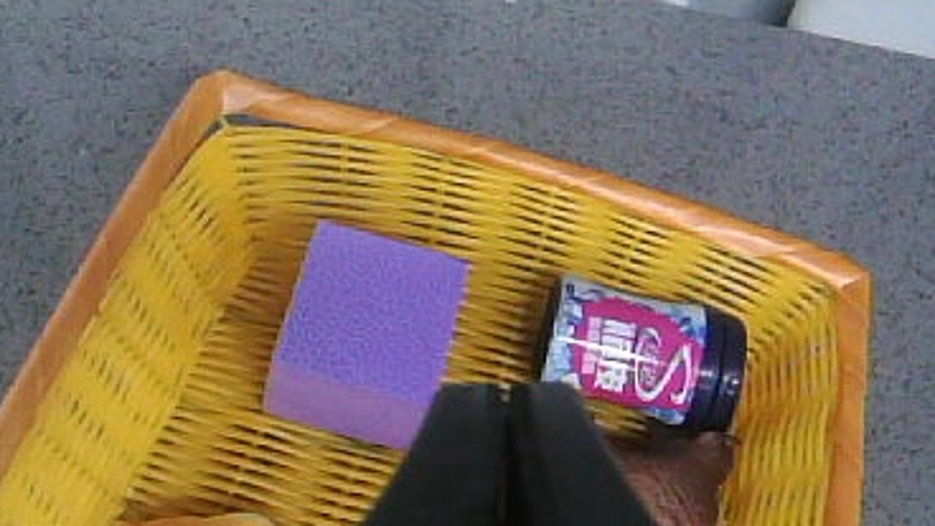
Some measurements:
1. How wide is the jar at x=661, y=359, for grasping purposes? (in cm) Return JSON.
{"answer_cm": 4.3}
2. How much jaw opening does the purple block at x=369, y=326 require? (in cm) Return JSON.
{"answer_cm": 5.8}
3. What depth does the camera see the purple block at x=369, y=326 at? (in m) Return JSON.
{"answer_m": 0.452}
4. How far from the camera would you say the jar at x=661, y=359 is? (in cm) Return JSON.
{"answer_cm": 48.6}
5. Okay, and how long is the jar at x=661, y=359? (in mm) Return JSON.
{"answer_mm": 80}
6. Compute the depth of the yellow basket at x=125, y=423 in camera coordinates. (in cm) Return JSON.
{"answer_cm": 45.5}
